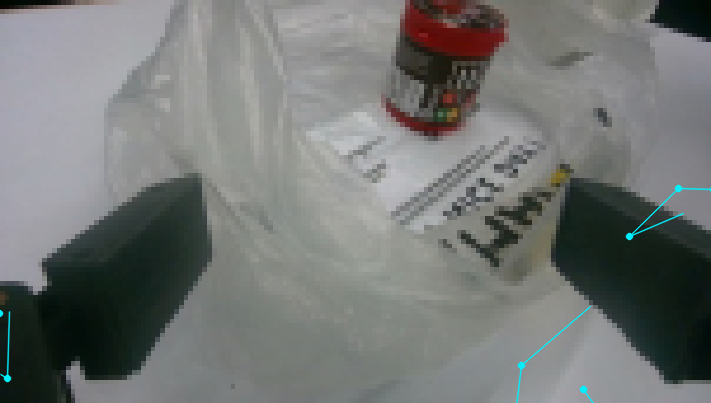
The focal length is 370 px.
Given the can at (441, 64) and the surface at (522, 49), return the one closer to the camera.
can at (441, 64)

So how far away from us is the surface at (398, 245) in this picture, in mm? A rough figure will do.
132

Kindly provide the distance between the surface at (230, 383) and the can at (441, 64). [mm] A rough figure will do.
205

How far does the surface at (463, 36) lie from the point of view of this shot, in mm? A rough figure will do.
214

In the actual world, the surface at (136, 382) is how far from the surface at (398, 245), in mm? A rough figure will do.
107

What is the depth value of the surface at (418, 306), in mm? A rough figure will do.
114

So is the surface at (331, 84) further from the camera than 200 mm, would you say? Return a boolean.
True

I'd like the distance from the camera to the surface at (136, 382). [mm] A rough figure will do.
131

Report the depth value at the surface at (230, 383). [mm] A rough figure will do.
135

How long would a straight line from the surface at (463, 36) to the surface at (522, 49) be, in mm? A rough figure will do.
111

